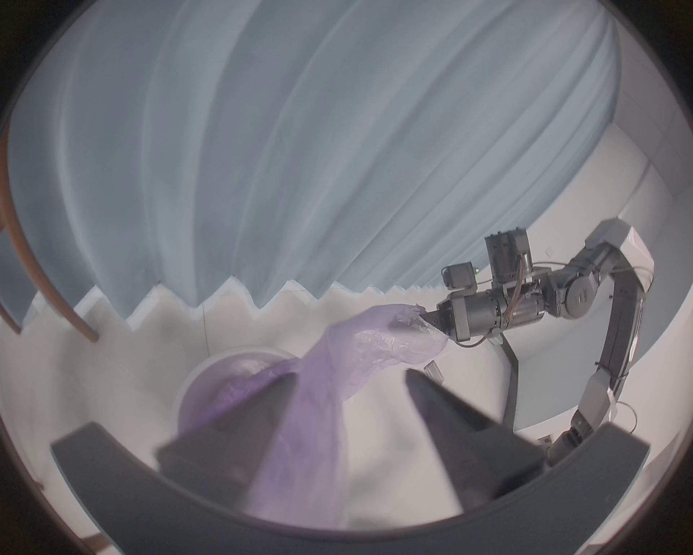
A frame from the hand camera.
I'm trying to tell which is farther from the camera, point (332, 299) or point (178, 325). point (332, 299)
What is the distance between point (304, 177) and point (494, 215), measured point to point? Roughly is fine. about 97 centimetres
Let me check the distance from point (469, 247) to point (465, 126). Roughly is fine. about 84 centimetres
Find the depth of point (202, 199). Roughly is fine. about 22 centimetres
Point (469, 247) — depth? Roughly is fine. about 96 centimetres
